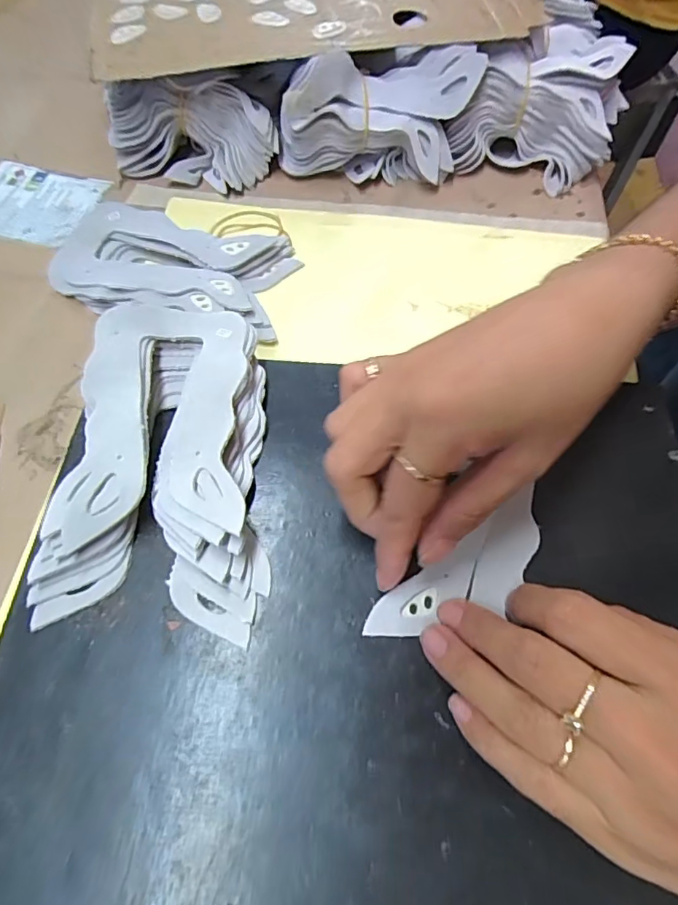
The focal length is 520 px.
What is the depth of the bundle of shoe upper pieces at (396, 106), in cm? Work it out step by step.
Edge pixels: (282, 97), (473, 96)
Physical span ~ 13.9 cm
Span in the image = sqrt((473 - 282)**2 + (97 - 96)**2) = 191 px
Distance from the camera = focal length * physical span / span in the image = 520 * 13.9 / 191 = 37.8 cm
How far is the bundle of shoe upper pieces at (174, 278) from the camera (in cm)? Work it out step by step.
Edge pixels: (62, 243), (277, 283)
Physical span ~ 14.1 cm
Span in the image = sqrt((277 - 62)**2 + (283 - 243)**2) = 219 px
Distance from the camera = focal length * physical span / span in the image = 520 * 14.1 / 219 = 33.5 cm
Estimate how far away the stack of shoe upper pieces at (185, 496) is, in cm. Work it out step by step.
Edge pixels: (232, 312), (232, 644)
Physical span ~ 15.5 cm
Span in the image = 644 - 312 = 332 px
Distance from the camera = focal length * physical span / span in the image = 520 * 15.5 / 332 = 24.3 cm
